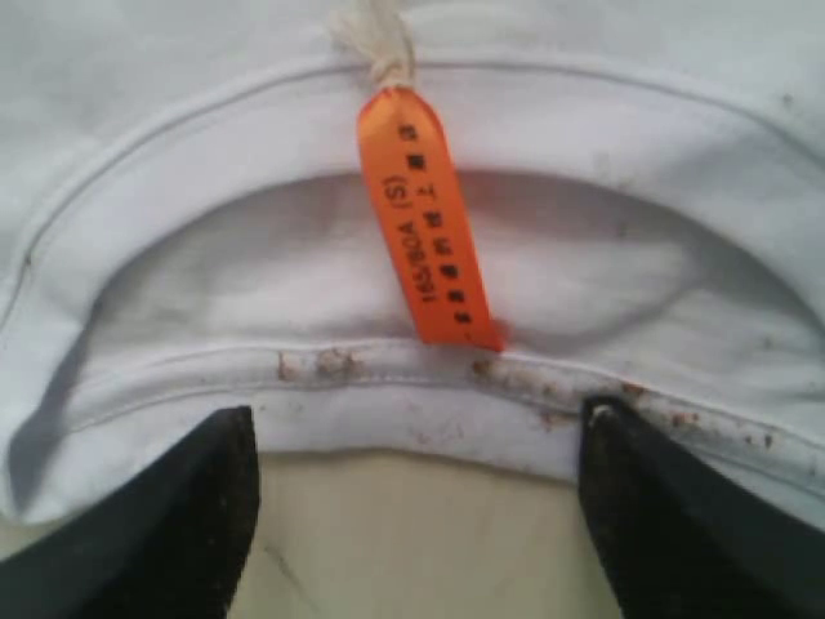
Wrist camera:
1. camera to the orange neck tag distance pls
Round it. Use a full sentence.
From the viewpoint of this photo, the orange neck tag is 4 inches away.
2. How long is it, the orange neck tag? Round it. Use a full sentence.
Lengthwise, the orange neck tag comes in at around 2 inches.
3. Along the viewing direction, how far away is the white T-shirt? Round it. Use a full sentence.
The image puts the white T-shirt at a depth of 5 inches.
